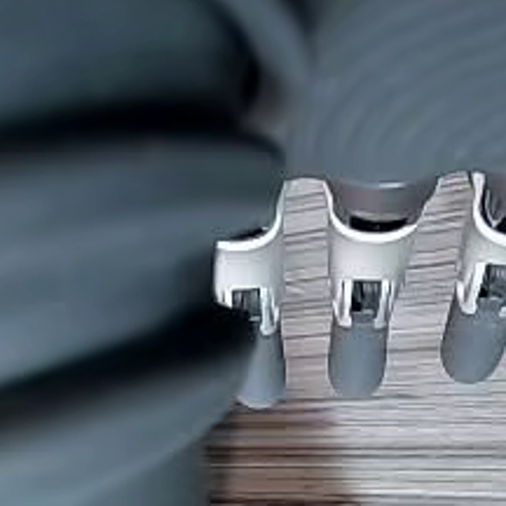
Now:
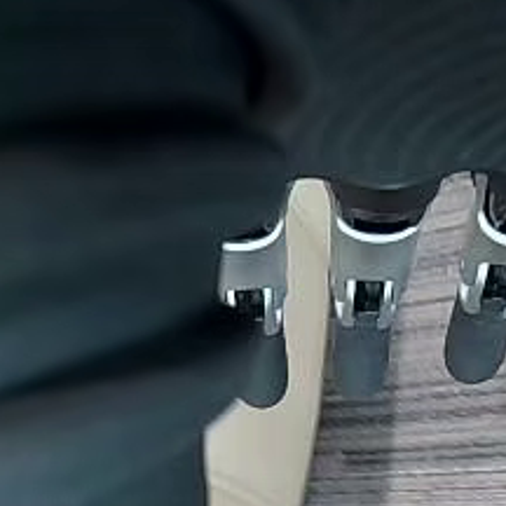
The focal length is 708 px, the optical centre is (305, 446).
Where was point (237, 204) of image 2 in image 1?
on the gripper
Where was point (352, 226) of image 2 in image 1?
on the gripper
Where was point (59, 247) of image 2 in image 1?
on the gripper
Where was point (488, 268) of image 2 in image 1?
on the gripper
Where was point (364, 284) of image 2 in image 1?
on the gripper
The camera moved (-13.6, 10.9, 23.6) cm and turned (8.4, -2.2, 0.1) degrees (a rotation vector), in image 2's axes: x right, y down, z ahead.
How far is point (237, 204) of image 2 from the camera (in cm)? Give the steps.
Same point in image 1: it moves with the camera, so can't triangulate
Estimated depth ≈ 6.0 cm
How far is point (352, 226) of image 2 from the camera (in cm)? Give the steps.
Same point in image 1: it moves with the camera, so can't triangulate
Estimated depth ≈ 14.3 cm
